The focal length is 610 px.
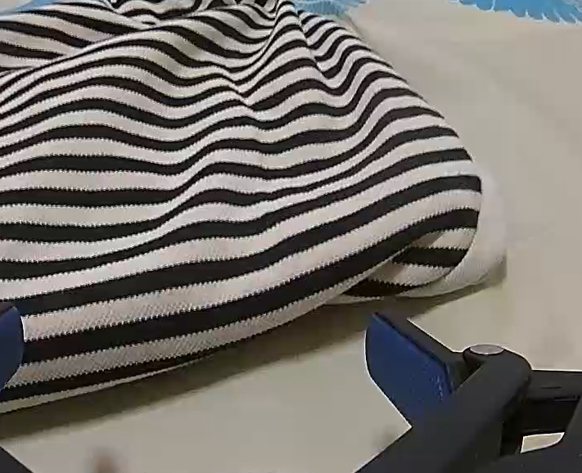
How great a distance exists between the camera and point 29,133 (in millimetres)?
238

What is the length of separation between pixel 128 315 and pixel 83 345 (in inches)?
0.72

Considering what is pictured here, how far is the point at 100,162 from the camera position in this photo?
0.769 ft

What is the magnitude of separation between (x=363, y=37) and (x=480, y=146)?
0.451ft

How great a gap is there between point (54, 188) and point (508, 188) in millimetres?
213

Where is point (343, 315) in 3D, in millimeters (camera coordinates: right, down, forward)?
(21, 31, 243)

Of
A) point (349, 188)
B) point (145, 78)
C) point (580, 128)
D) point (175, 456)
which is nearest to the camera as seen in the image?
point (175, 456)

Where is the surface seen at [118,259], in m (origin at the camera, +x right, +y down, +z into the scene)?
(-0.058, 0.008, 0.204)

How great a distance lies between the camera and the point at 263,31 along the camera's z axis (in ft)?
1.093

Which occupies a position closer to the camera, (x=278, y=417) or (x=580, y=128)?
(x=278, y=417)

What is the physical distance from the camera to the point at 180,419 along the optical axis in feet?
0.689

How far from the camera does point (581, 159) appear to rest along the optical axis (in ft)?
1.020

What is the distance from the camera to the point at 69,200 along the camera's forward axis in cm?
21.9

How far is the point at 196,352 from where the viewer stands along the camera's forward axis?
21.0cm

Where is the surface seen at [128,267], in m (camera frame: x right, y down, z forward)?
(-0.054, 0.011, 0.201)

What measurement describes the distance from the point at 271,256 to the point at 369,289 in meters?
0.044

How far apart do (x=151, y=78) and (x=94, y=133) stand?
0.165 ft

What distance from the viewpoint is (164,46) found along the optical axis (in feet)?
0.972

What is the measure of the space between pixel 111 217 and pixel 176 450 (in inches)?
3.45

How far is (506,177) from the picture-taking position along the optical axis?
0.300 metres

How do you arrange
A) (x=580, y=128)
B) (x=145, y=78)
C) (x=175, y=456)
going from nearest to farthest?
(x=175, y=456)
(x=145, y=78)
(x=580, y=128)

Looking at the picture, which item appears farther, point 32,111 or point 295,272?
point 32,111

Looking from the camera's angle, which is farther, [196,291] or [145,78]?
[145,78]
